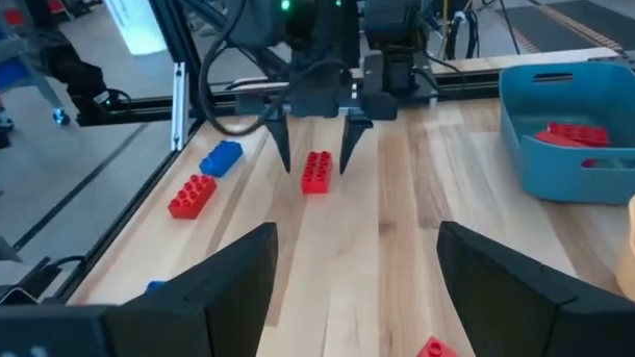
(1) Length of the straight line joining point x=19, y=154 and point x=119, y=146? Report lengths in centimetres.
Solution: 77.2 centimeters
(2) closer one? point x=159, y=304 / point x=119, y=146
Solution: point x=159, y=304
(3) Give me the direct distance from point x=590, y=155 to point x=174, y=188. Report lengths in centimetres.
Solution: 49.1 centimeters
